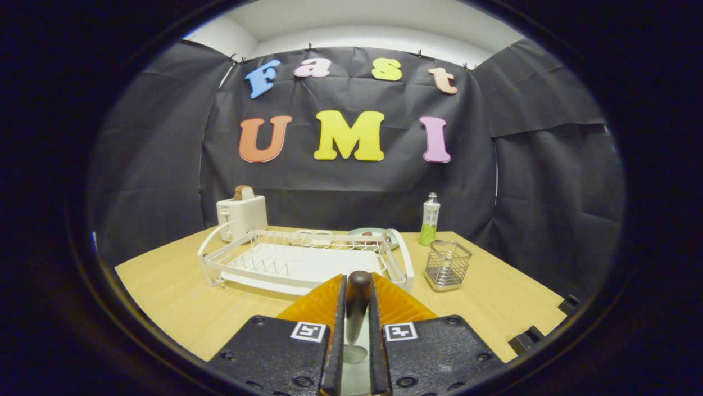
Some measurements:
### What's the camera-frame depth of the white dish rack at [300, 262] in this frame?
roughly 16 inches

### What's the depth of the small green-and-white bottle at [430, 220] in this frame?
roughly 22 inches

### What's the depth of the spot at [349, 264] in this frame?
roughly 17 inches

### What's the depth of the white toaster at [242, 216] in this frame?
roughly 20 inches

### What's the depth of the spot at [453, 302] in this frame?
roughly 9 inches

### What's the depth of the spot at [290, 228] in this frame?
roughly 31 inches

